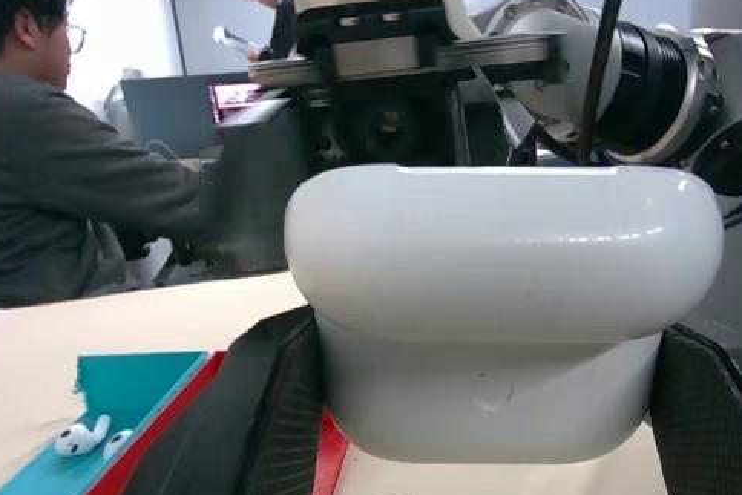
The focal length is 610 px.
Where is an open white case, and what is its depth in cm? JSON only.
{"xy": [503, 321], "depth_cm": 7.5}
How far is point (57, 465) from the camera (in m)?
0.32
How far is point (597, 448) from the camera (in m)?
0.09
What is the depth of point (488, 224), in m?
0.07
